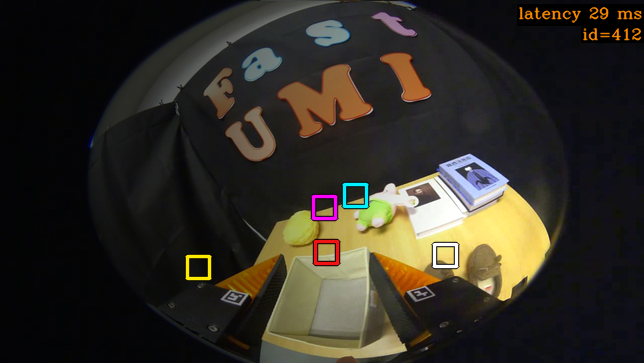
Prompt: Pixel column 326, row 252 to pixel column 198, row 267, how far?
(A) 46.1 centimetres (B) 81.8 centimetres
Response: B

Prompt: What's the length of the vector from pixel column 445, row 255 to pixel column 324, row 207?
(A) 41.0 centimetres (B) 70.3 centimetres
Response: B

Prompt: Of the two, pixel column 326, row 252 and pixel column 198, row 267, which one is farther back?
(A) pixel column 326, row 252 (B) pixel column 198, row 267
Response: B

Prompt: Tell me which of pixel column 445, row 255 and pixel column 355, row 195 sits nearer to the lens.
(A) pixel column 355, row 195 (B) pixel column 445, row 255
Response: B

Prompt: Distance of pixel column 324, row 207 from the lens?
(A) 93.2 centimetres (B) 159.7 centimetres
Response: A

